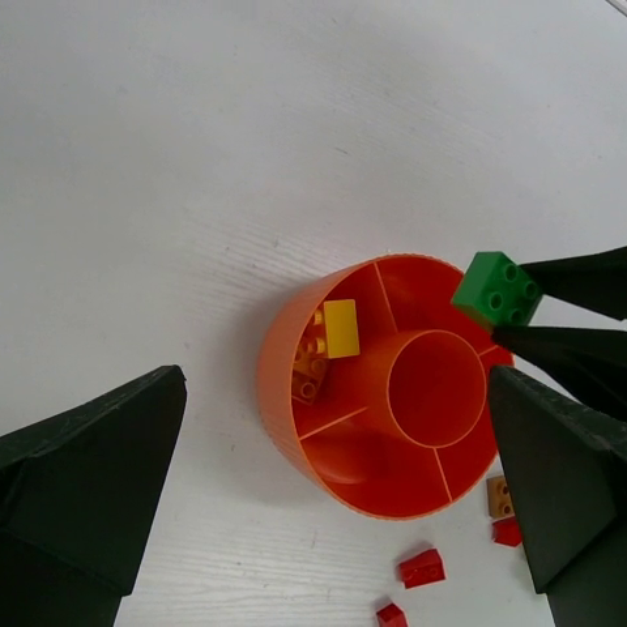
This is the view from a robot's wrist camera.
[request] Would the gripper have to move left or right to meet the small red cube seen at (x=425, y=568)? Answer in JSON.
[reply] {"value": "right"}
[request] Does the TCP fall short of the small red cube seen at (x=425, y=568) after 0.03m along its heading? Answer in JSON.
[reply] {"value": false}
